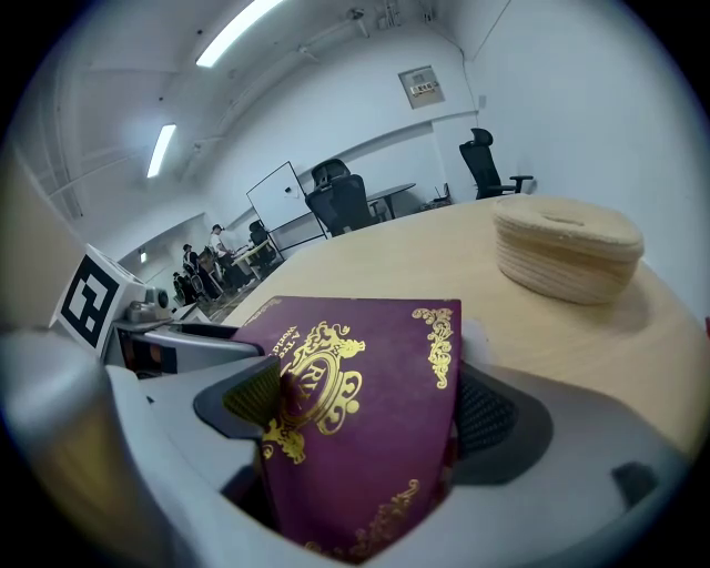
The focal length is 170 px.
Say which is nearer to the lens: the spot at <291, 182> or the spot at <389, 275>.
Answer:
The spot at <389, 275>.
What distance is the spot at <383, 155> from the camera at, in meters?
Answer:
2.07 meters.
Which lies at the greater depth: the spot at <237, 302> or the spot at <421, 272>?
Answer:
The spot at <237, 302>.
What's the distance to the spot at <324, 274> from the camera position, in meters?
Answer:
0.43 meters.
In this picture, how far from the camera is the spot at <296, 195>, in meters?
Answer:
2.47 meters.
